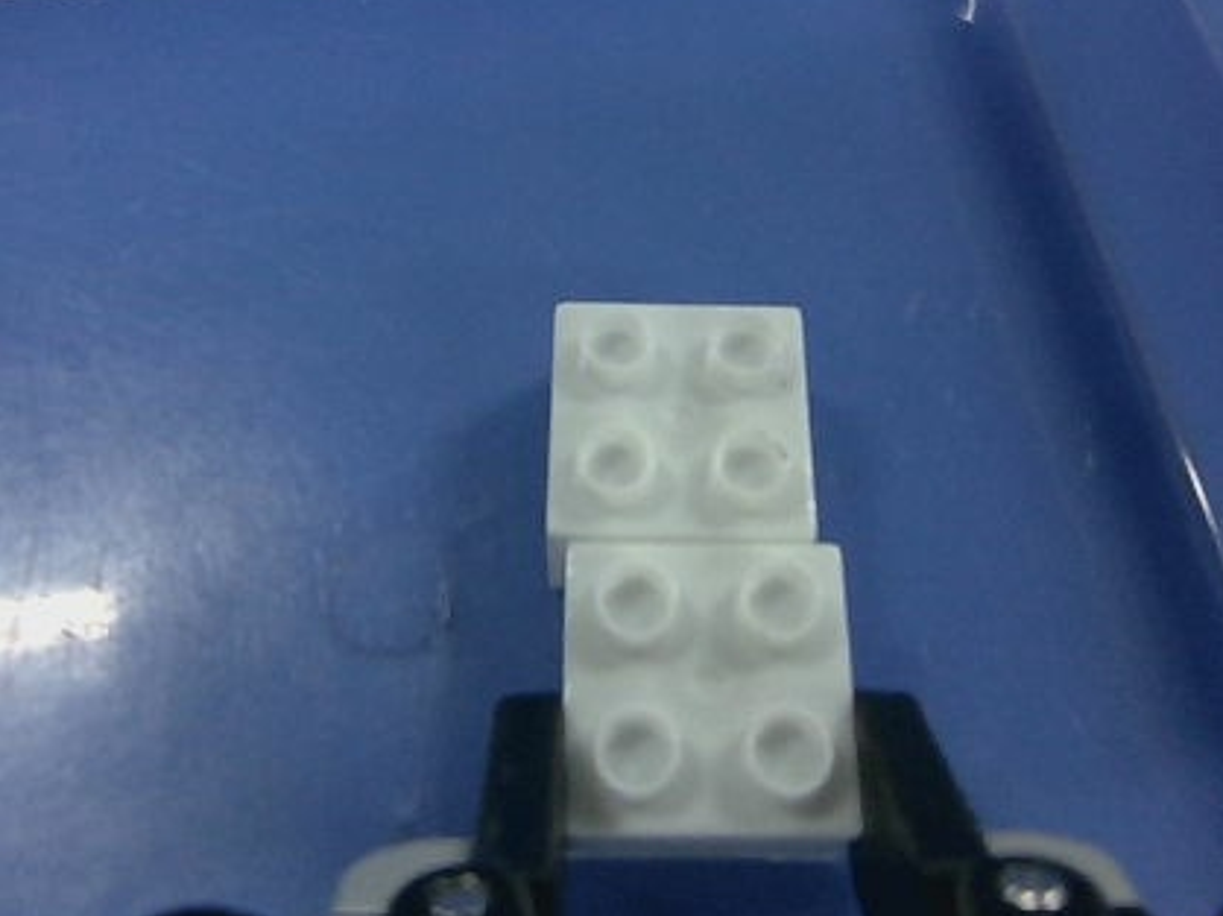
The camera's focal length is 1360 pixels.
What's the minimum gripper opening that fits around the block at <706, 692>, in millimeters? A rough figure will do.
30

which is deeper the block at <706, 692> or the tray at <162, 112>
tray

